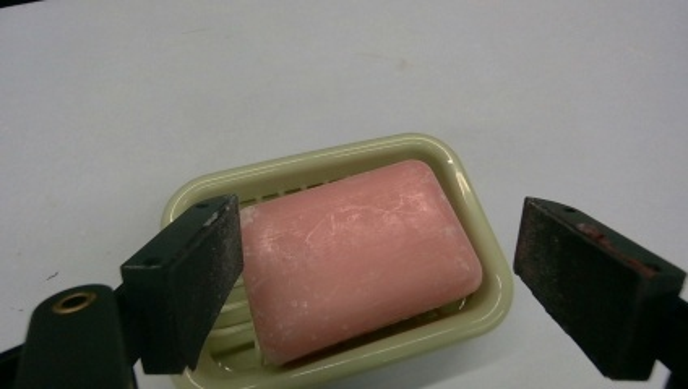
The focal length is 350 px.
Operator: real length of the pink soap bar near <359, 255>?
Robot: 7.5 cm
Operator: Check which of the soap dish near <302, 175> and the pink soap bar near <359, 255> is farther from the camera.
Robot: the soap dish
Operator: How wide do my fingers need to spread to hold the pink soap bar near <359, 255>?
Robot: 5.1 cm
